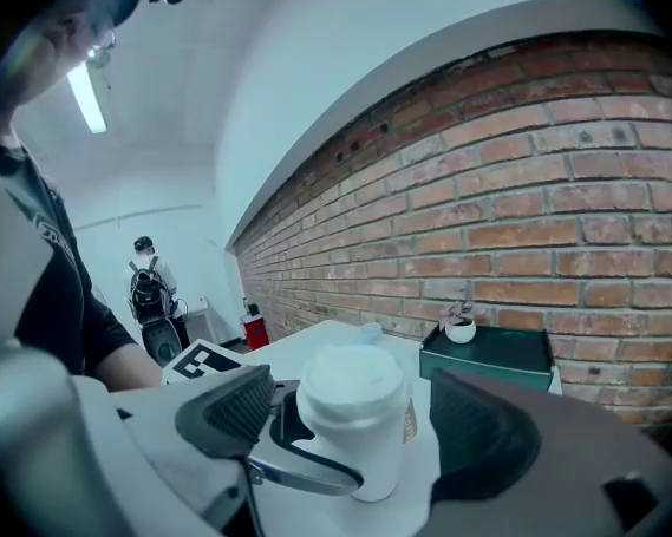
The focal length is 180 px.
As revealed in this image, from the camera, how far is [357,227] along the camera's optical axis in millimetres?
570

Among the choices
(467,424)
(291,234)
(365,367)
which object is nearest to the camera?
(467,424)

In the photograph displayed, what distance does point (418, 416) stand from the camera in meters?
0.224

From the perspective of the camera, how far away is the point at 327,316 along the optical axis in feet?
2.617

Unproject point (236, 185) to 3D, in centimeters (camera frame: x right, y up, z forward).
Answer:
(-72.6, 60.5, 116.2)

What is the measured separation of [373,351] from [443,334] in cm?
29.3

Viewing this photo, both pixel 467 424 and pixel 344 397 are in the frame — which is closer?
pixel 467 424

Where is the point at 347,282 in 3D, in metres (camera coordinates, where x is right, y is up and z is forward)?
(0.043, -0.052, 0.650)

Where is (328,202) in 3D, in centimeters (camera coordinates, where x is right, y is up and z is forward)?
(-2.8, 25.0, 65.4)

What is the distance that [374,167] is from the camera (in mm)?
472

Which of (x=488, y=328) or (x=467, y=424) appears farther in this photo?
(x=488, y=328)

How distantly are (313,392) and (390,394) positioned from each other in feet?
0.158

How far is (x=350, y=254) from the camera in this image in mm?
616

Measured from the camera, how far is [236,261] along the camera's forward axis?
2427 millimetres

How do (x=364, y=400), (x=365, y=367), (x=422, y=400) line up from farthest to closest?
(x=422, y=400), (x=365, y=367), (x=364, y=400)

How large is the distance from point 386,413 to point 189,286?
9.243 ft

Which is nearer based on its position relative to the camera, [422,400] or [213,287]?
[422,400]

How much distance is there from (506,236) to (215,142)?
313.1cm

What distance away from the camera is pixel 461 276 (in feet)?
1.138

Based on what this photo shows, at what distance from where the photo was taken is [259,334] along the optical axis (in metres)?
1.810

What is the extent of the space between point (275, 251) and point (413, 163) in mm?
987

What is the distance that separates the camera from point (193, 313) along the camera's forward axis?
5.774 ft

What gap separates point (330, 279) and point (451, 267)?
474mm
